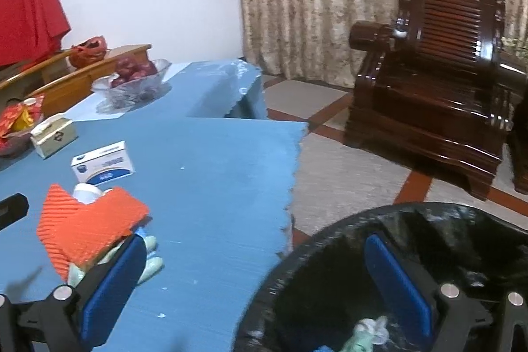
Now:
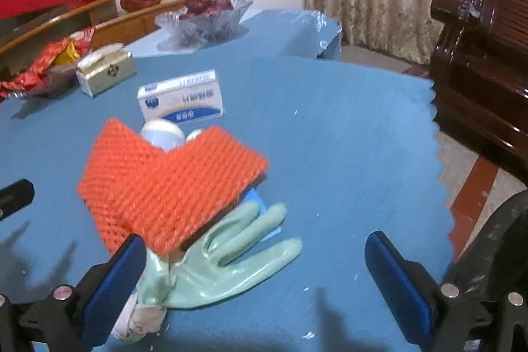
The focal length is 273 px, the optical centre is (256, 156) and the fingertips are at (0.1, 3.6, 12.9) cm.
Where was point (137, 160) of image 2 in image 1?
[70, 212]
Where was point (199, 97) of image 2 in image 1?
[114, 162]
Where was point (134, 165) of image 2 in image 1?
[68, 215]
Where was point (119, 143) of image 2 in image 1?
[59, 201]
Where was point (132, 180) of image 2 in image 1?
[67, 225]
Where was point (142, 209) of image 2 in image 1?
[70, 241]
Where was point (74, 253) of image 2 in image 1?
[38, 275]
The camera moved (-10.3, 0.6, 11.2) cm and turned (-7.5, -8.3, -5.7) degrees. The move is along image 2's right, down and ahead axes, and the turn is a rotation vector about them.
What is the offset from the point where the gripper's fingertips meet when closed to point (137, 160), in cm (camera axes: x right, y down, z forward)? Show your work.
Same point in image 1: (70, 212)
Lens distortion: too large to triangulate
Estimated depth ≈ 22.1 cm
Right of the camera ≈ -10.3 cm
Down from the camera ≈ 0.4 cm
Offset = (right, down, depth) - fingertips = (-10.3, 0.4, 22.1) - (0.1, 3.6, 12.9) = (-10.4, -3.2, 9.2) cm
Between the fingers? no
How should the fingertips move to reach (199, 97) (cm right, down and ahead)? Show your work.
Same point in image 1: (114, 162)
Lens distortion: too large to triangulate
Estimated depth ≈ 32.7 cm
Right of the camera ≈ -7.0 cm
Down from the camera ≈ -7.3 cm
Offset = (right, down, depth) - fingertips = (-7.0, -7.3, 32.7) - (0.1, 3.6, 12.9) = (-7.1, -10.9, 19.8) cm
Between the fingers? no
